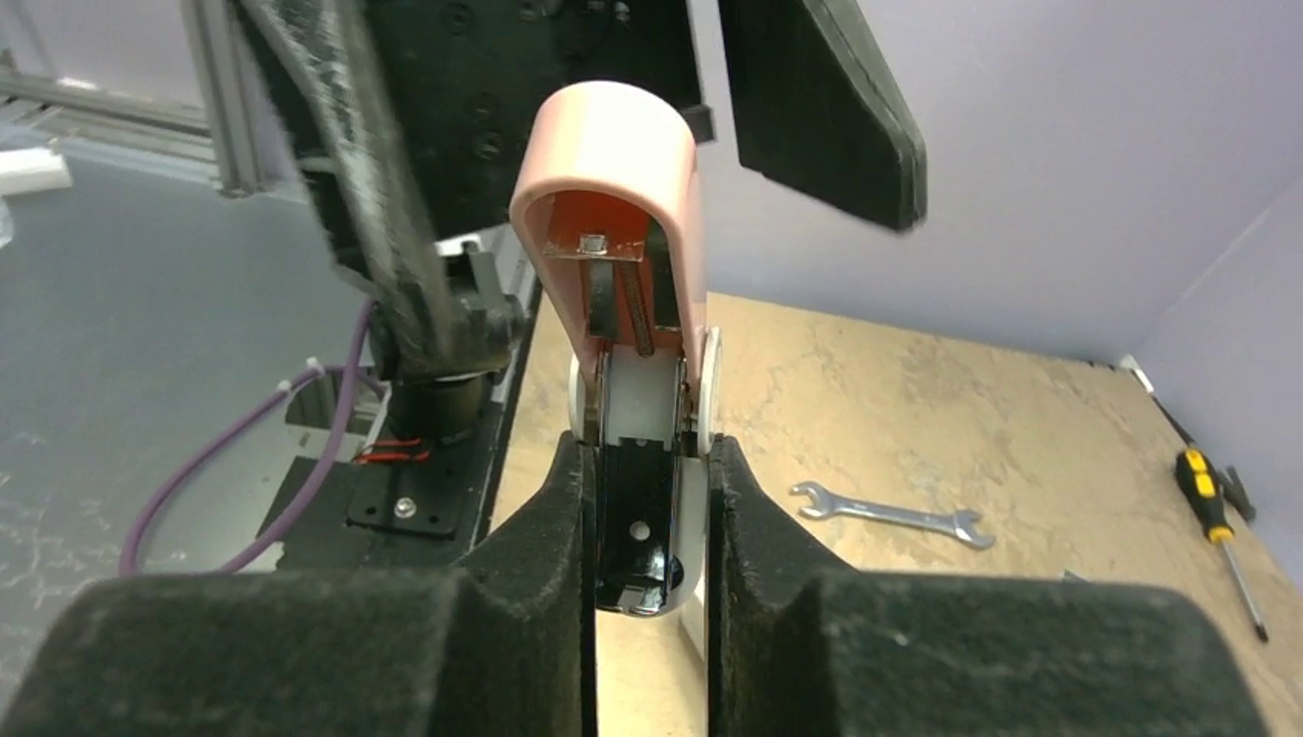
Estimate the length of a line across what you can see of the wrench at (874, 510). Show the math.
Actual span ≈ 14.4 cm
Opposite edges: (810, 499), (977, 529)
Span in pixels = √((977 - 810)² + (529 - 499)²) = 170 px
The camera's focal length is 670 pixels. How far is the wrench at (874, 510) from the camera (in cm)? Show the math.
Distance from the camera = focal length × actual span / span in pixels = 670 × 14.4 / 170 = 56.8 cm
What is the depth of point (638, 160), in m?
0.079
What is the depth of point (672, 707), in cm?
39.1
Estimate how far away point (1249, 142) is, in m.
0.652
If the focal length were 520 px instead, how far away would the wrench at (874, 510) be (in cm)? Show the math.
Distance from the camera = focal length × actual span / span in pixels = 520 × 14.4 / 170 = 44.0 cm
